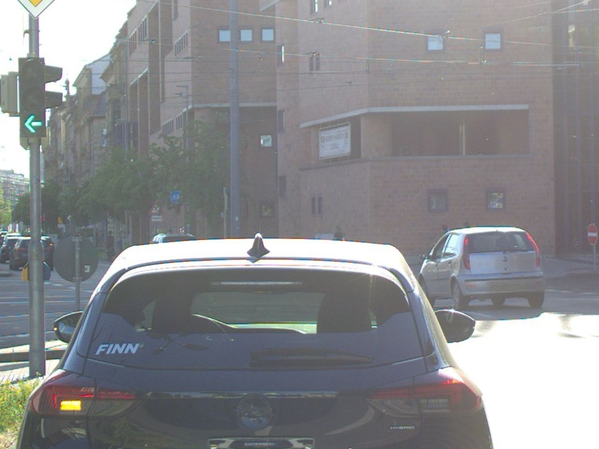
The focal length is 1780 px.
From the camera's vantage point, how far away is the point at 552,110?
7421cm

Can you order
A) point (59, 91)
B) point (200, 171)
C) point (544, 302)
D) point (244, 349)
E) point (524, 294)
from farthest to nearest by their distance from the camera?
point (200, 171) → point (544, 302) → point (524, 294) → point (59, 91) → point (244, 349)

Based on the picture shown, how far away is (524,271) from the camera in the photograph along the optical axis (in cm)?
3075

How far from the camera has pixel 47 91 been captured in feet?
59.2

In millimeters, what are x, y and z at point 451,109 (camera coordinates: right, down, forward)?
(6376, -4778, 74584)

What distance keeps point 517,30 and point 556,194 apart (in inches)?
274

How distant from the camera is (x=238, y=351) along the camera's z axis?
6566 mm

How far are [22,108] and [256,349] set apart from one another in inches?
413

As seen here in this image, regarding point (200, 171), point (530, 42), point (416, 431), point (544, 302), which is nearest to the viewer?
point (416, 431)

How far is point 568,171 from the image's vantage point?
244 feet

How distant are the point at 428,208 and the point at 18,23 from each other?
56.9 metres

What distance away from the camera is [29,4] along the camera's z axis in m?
17.8

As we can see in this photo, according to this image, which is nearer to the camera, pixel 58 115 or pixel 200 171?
pixel 58 115

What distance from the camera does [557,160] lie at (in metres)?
74.2

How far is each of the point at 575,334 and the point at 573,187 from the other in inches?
2001

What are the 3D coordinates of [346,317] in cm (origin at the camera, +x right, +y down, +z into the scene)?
(16, 32, 612)

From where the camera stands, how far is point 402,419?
18.9ft

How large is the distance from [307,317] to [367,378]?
0.38m

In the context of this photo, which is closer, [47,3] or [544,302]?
[47,3]

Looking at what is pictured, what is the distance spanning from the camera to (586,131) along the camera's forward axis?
246 ft

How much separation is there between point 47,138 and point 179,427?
12514mm

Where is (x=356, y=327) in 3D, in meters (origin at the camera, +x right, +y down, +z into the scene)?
(0.19, 0.34, 5.97)
